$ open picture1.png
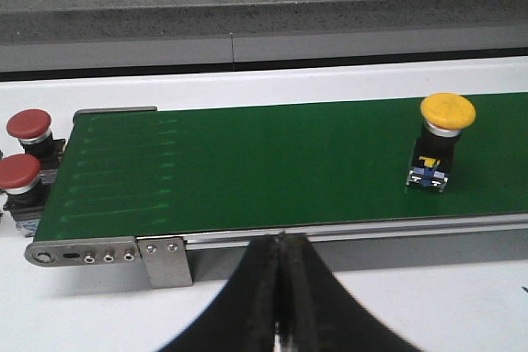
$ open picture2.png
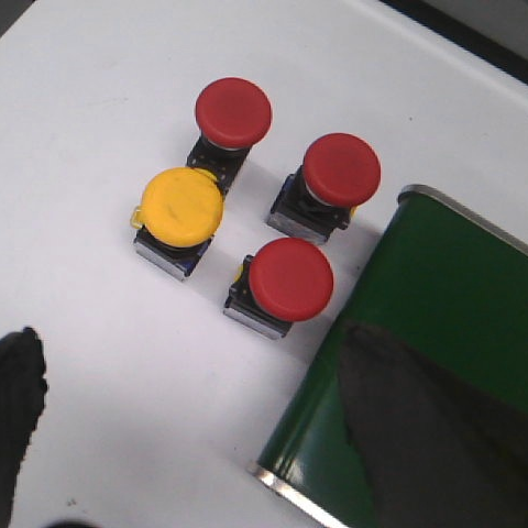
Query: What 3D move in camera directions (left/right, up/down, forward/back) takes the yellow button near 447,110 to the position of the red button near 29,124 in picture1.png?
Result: Left: 35.4 cm, down: 0.4 cm and forward: 7.5 cm.
